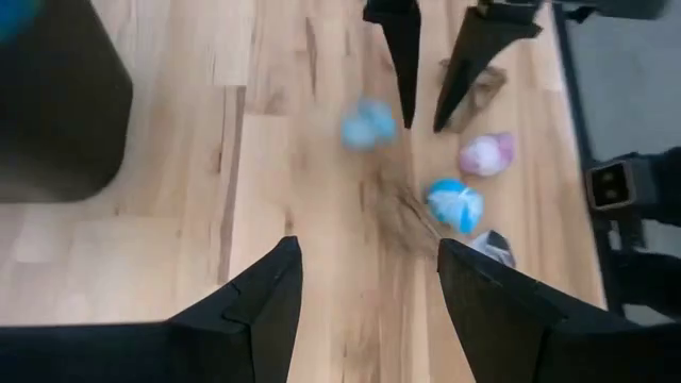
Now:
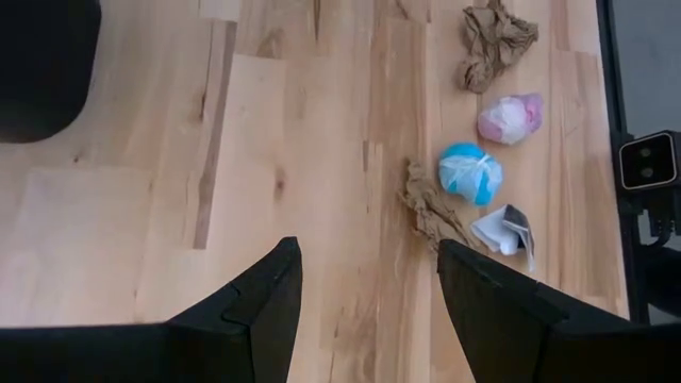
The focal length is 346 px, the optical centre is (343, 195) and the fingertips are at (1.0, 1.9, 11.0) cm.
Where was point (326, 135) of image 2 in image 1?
[326, 179]
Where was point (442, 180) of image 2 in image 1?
[430, 212]
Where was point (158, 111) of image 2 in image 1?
[182, 168]
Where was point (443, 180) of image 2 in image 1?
[431, 212]
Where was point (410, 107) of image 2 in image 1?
[398, 150]
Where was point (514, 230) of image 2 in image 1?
[496, 253]
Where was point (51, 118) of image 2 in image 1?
[93, 176]
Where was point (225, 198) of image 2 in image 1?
[242, 239]
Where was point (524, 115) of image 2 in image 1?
[497, 151]
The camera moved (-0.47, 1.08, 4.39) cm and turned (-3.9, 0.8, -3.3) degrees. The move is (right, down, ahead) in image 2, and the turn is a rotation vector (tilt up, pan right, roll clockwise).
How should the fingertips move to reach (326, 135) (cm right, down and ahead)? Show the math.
Match in image 1: (326, 179)
Lens distortion: small
Corrected for the turn = (326, 179) rotated by (3.9, -0.8, 3.3) degrees = (323, 154)
Disparity in y = 154 − 135 = 19 px
Pixels from centre = 154 − 195 = -41 px
Depth = (focal length × move down − pixels from centre × move ahead) / disparity = (346 × 1.08 − (-41) × 4.39) / 19 = (373.68 − (-179.99)) / 19 = 553.67 / 19 = 29.1 cm
Right of the camera = (x − centre x) × depth / focal length = (326 − 343) × 29.1 / 346 = -1.4 cm
Down from the camera = (y − centre y) × depth / focal length = (135 − 195) × 29.1 / 346 = -5.0 cm
From the fingertips = (right, down, depth) − fingertips = (-1.4, -5.0, 29.1) − (1.0, 1.9, 11.0) = (-2.4, -6.9, 18.1) cm
Between the fingers? no
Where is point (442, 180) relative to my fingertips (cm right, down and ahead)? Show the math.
Match in image 1: (430, 212)
Lens distortion: small
Corrected for the turn = (430, 212) rotated by (3.9, -0.8, 3.3) degrees = (424, 193)
Disparity in x = 424 − 442 = -18 px
Pixels from centre = 424 − 343 = 81 px
Depth = (focal length × move right − pixels from centre × move ahead) / disparity = (346 × (-0.47) − 81 × 4.39) / (-18) = (-162.62 − 355.59) / (-18) = -518.21 / (-18) = 28.8 cm
Right of the camera = (x − centre x) × depth / focal length = (442 − 343) × 28.8 / 346 = 8.2 cm
Down from the camera = (y − centre y) × depth / focal length = (180 − 195) × 28.8 / 346 = -1.2 cm
From the fingertips = (right, down, depth) − fingertips = (8.2, -1.2, 28.8) − (1.0, 1.9, 11.0) = (7.2, -3.1, 17.8) cm
Between the fingers? no
